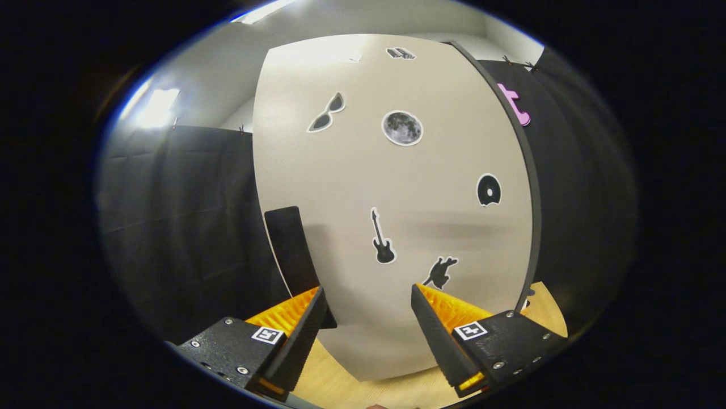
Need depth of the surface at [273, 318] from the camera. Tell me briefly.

The surface at [273, 318] sits about 0.09 metres away.

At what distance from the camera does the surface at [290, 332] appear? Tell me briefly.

Roughly 0.08 metres.

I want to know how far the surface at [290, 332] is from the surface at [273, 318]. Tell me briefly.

About 0.02 metres, straight-line.

